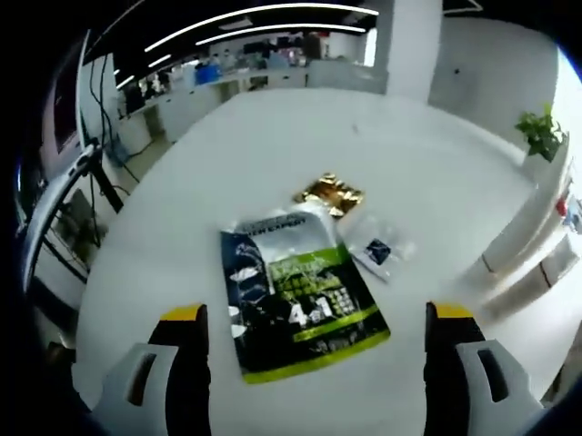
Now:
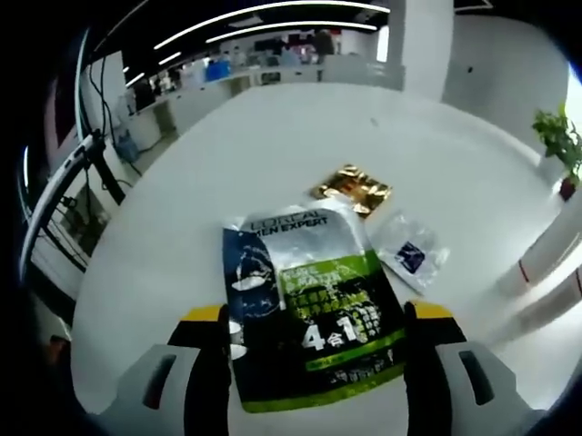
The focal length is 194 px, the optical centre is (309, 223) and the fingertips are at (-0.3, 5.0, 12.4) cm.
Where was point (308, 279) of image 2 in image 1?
[291, 268]
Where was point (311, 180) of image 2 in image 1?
[295, 183]
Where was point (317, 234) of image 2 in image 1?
[298, 233]
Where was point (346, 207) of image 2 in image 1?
[323, 211]
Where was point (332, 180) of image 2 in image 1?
[313, 187]
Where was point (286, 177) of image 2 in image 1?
[272, 184]
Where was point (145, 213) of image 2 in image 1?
[144, 219]
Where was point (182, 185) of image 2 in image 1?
[178, 192]
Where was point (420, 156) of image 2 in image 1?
[396, 161]
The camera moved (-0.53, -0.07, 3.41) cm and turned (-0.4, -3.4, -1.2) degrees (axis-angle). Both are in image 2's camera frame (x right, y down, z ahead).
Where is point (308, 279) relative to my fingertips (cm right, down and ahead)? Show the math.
Match in image 1: (291, 268)
Lens distortion: small
Without the rotation = (291, 268) rotated by (0.4, 3.4, 1.2) degrees = (302, 266)
Shift in y = 266 - 279 = -13 px
Pixels from centre = 266 - 223 = 43 px
Depth = (focal length * move down - pixels from centre * move ahead) / shift = (194 * (-0.07) - 43 * 3.41) / (-13) = (-13.58 - 146.63) / (-13) = -160.21 / (-13) = 12.3 cm
Right of the camera = (x - centre x) * depth / focal length = (308 - 309) * 12.3 / 194 = -0.1 cm
Down from the camera = (y - centre y) * depth / focal length = (279 - 223) * 12.3 / 194 = 3.6 cm
From the fingertips = (right, down, depth) - fingertips = (-0.1, 3.6, 12.3) - (-0.3, 5.0, 12.4) = (0.2, -1.4, -0.1) cm
If I closed now, would that point be between the fingertips? maybe
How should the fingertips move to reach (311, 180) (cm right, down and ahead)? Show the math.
Match in image 1: (295, 183)
Lens distortion: small
Without the rotation = (295, 183) rotated by (0.4, 3.4, 1.2) degrees = (307, 182)
Shift in x = 307 - 311 = -4 px, too small to triangulate
Depth: about 20.5 cm
Right of the camera: about 0.2 cm
Down from the camera: about -4.7 cm
From the fingertips = (right, down, depth) - fingertips = (0.2, -4.7, 20.5) - (-0.3, 5.0, 12.4) = (0.5, -9.7, 8.1) cm
If I closed now, would that point be between the fingertips? no
